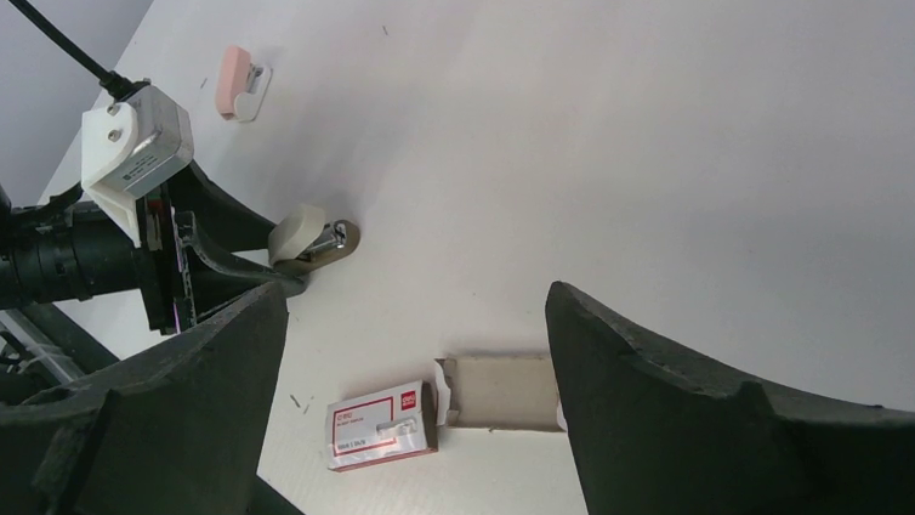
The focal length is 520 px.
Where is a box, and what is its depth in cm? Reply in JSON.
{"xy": [380, 425], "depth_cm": 29.5}
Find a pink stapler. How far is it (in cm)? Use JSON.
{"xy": [244, 79], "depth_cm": 48.1}
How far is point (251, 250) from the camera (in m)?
0.38
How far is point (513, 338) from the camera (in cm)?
29.2
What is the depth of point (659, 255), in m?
0.27
